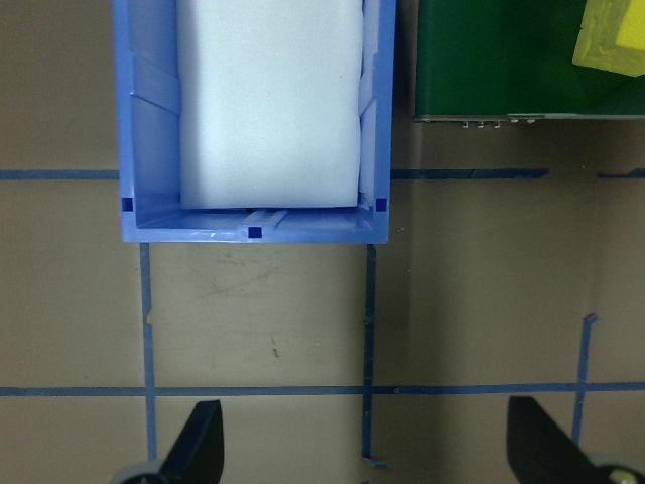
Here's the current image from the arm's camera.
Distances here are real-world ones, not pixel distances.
Q: distance between the point at column 102, row 309 and the point at column 339, row 230? Roughly is fine. 306 mm.
Is the point at column 143, row 368 or the point at column 435, row 93 the nearer one? The point at column 435, row 93.
Is the gap between the camera and the point at column 475, row 241 smaller than 700 mm? Yes.
What is the distance between the camera and the point at column 238, row 117? Roughly is fine. 453 mm.
The point at column 319, row 17 or the point at column 339, row 230: which one is farther away from the camera? The point at column 319, row 17.
